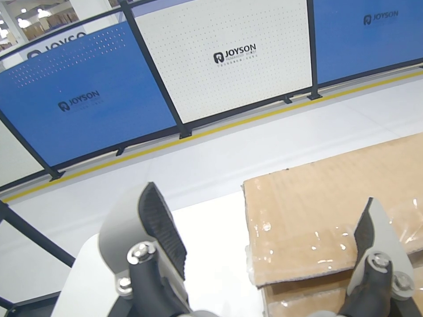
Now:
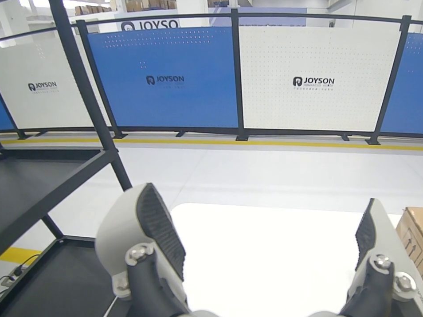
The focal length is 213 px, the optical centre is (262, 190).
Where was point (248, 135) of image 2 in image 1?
[190, 129]
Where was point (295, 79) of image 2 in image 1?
[216, 55]
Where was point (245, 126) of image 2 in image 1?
[183, 121]
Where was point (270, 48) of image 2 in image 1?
[177, 32]
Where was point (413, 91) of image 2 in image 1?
[336, 34]
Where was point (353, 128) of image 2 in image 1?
[291, 88]
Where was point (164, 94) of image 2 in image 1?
[84, 116]
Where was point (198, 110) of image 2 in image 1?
[128, 121]
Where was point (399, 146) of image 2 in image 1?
[339, 93]
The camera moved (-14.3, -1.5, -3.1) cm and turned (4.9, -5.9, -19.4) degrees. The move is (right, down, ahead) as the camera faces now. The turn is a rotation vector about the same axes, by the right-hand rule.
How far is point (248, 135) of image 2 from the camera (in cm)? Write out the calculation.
Match in image 1: (190, 129)
Lens distortion: small
Without the rotation = (190, 129) rotated by (-4.9, 5.9, 19.4) degrees = (235, 133)
Disparity in x = 235 - 248 = -13 px
Pixels from centre = 235 - 262 = -27 px
Depth = (focal length * move right - pixels from centre * move ahead) / disparity = (213 * (-14.3) - (-27) * (-3.1)) / (-13) = (-3045.9 - 83.7) / (-13) = -3129.6 / (-13) = 240.7 cm
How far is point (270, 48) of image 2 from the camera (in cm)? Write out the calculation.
Match in image 1: (177, 32)
Lens distortion: too large to triangulate
Depth by eye ~ 187.9 cm
